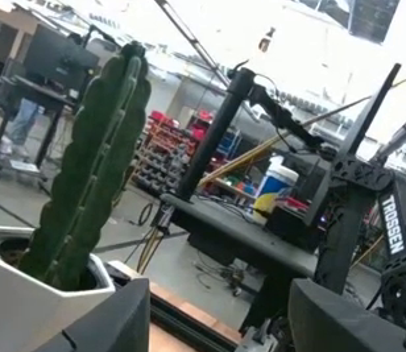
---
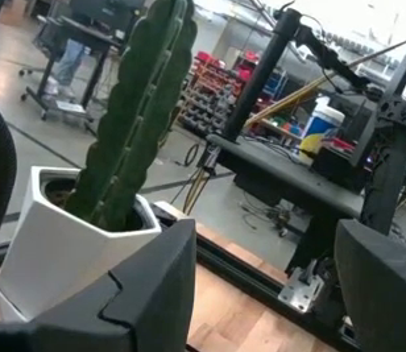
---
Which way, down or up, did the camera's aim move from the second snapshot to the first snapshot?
up
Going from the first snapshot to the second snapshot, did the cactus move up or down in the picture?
up
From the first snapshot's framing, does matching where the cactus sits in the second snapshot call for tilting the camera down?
yes
